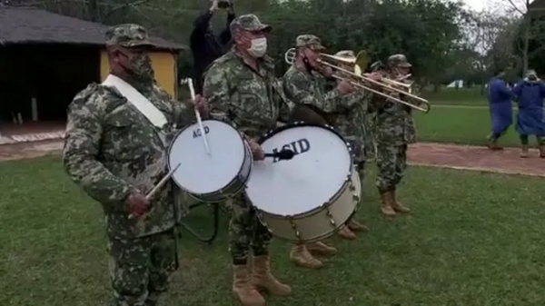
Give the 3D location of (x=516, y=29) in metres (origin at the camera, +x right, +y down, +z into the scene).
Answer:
(15.15, -7.67, 39.94)

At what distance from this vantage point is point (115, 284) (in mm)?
2996

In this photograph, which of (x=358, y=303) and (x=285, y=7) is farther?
(x=285, y=7)

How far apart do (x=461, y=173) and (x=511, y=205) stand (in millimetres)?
2098

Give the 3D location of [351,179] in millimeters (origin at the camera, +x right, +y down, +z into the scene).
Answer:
(461, 155, 3771)

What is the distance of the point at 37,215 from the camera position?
6684mm

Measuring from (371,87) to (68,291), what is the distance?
10.1ft

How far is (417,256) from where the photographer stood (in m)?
5.20

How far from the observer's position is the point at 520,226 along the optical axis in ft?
20.1

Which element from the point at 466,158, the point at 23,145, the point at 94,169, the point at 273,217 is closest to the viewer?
the point at 94,169

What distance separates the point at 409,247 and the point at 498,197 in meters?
2.48

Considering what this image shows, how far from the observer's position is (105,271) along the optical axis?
485cm

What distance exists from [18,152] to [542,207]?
951 centimetres

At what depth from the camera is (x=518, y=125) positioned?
11469mm

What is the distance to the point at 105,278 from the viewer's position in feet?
15.5

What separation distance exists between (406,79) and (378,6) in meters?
31.8

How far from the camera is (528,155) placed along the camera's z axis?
11.2 metres

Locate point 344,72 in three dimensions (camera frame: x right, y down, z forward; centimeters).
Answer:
(60, -67, 534)

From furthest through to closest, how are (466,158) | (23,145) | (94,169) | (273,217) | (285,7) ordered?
(285,7) > (23,145) > (466,158) > (273,217) > (94,169)

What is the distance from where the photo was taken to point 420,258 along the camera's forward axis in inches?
203

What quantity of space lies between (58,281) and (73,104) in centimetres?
225

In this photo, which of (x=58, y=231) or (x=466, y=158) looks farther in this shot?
(x=466, y=158)
